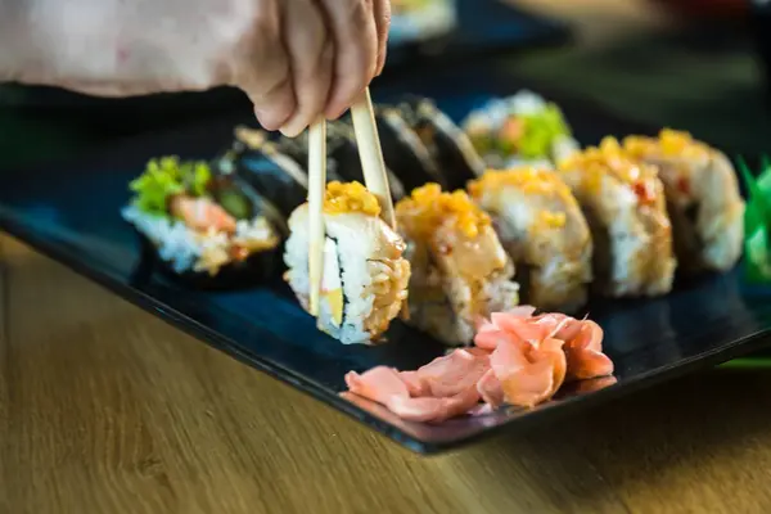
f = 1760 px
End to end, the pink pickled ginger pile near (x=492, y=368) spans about 7.1 centimetres.
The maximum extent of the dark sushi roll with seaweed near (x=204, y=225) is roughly 5.8 centimetres.
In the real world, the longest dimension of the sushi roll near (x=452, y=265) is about 5.2 centimetres.
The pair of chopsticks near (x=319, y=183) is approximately 2.6 centimetres in width.
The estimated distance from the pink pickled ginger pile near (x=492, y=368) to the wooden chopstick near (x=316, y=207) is 7.6 centimetres.
